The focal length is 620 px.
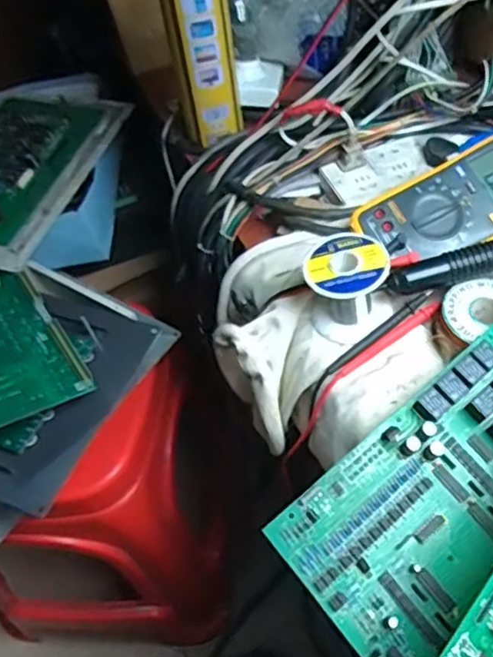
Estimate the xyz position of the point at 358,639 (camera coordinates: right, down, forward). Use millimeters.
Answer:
(65, 178, 359)

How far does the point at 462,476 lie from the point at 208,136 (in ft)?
1.481

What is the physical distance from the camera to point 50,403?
0.612 m

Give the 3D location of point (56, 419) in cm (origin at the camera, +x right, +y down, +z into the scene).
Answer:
(-19.3, 9.3, 65.1)

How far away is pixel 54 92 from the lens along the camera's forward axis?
893mm

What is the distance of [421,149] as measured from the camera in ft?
2.006

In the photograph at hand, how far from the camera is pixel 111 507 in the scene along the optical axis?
0.708 meters

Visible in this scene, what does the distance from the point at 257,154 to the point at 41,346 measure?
0.300 meters

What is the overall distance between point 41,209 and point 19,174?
0.059m

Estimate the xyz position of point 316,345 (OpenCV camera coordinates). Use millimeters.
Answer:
(58, 13, 500)

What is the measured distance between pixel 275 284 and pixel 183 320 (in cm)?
40.3

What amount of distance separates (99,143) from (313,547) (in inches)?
24.80

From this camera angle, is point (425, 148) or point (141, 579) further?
point (141, 579)

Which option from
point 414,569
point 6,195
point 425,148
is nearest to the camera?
point 414,569

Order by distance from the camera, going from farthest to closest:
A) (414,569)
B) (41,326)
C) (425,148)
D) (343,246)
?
(41,326)
(425,148)
(343,246)
(414,569)

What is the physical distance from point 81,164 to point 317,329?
1.499 feet

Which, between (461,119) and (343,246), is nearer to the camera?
(343,246)

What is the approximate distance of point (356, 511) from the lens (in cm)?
38.8

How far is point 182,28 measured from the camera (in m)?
0.573

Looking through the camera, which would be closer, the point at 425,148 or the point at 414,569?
the point at 414,569

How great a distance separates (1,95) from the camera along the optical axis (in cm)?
91.6

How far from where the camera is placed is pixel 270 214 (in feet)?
1.990

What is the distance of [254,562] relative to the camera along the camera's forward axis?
3.235 feet
